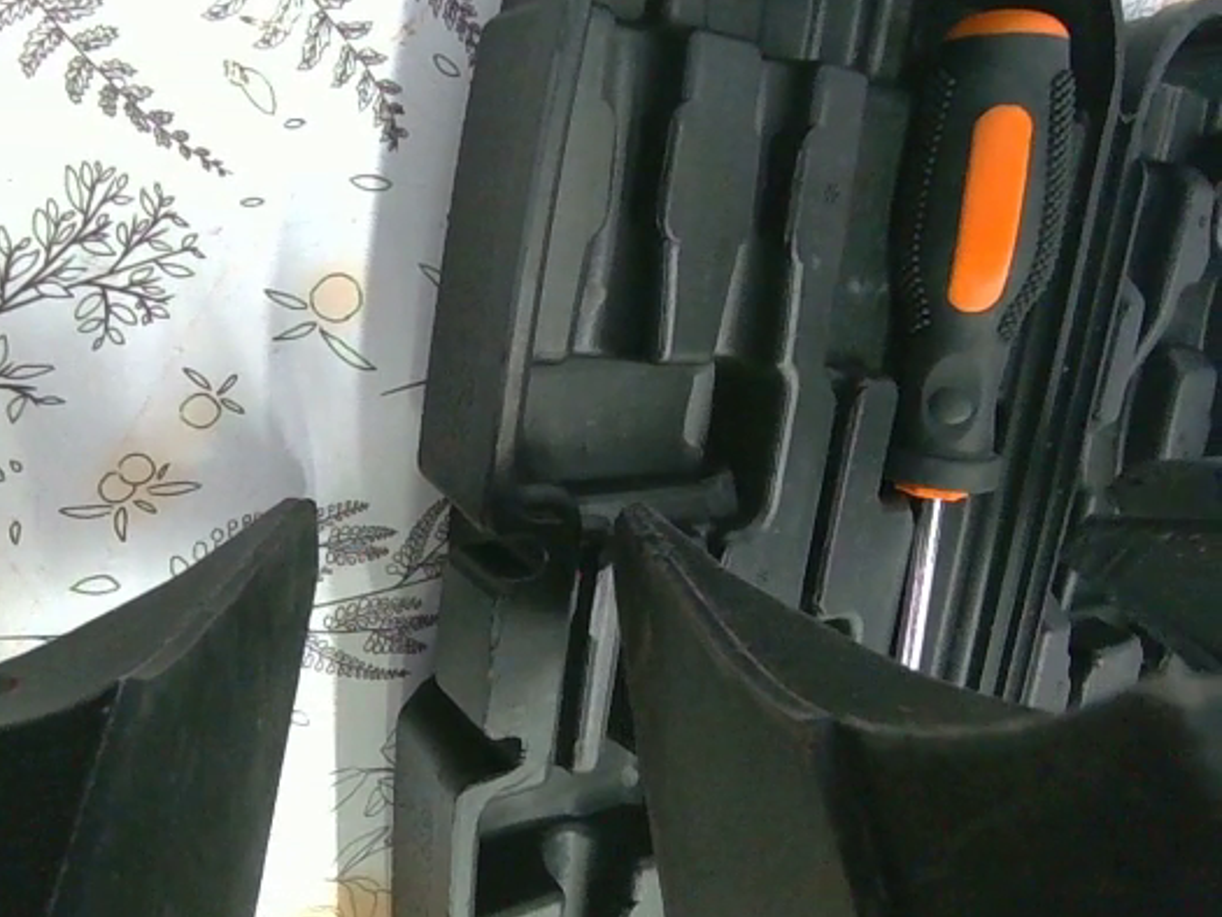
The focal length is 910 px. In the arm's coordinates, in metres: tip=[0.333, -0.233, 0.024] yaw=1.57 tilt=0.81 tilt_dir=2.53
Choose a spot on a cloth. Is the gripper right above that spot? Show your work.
Cloth: at (138, 347)
Spot straight below the gripper: (459, 521)
Error right in the image ≈ -0.045 m
Error up in the image ≈ 0.031 m
Image right, in the arm's axes = (cos(yaw), sin(yaw)) = (cos(1.57), sin(1.57)) = (0.001, 1.000)
Image up, in the arm's axes = (-sin(yaw), cos(yaw)) = (-1.000, 0.001)
Move = error right · image right + error up · image up = -0.045 · (0.001, 1.000) + 0.031 · (-1.000, 0.001) = (-0.031, -0.045) m
New position = tip + move = (0.333, -0.233) + (-0.031, -0.045) = (0.302, -0.278) m
Distance to move = √((-0.031)² + (-0.045)²) = 0.055 m
Lined up (within 0.02 m)? 0.055 ≥ 0.02, so no
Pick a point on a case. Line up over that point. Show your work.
Case: at (659, 336)
Spot straight below the gripper: (459, 521)
Error right in the image ≈ 0.032 m
Error up in the image ≈ 0.030 m
Image right, in the arm's axes = (cos(yaw), sin(yaw)) = (cos(1.57), sin(1.57)) = (0.001, 1.000)
Image up, in the arm's axes = (-sin(yaw), cos(yaw)) = (-1.000, 0.001)
Move = error right · image right + error up · image up = 0.032 · (0.001, 1.000) + 0.030 · (-1.000, 0.001) = (-0.030, 0.032) m
New position = tip + move = (0.333, -0.233) + (-0.030, 0.032) = (0.303, -0.201) m
Distance to move = √((-0.030)² + 0.032²) = 0.044 m
Lined up before moving (within 0.02 m)? 0.044 ≥ 0.02, so no
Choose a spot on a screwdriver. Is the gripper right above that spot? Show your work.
Screwdriver: at (985, 180)
Spot straight below the gripper: (459, 521)
Error right in the image ≈ 0.103 m
Error up in the image ≈ 0.056 m
Image right, in the arm's axes = (cos(yaw), sin(yaw)) = (cos(1.57), sin(1.57)) = (0.001, 1.000)
Image up, in the arm's axes = (-sin(yaw), cos(yaw)) = (-1.000, 0.001)
Move = error right · image right + error up · image up = 0.103 · (0.001, 1.000) + 0.056 · (-1.000, 0.001) = (-0.056, 0.103) m
New position = tip + move = (0.333, -0.233) + (-0.056, 0.103) = (0.277, -0.130) m
Distance to move = √((-0.056)² + 0.103²) = 0.117 m
Lined up (within 0.02 m)? 0.117 ≥ 0.02, so no
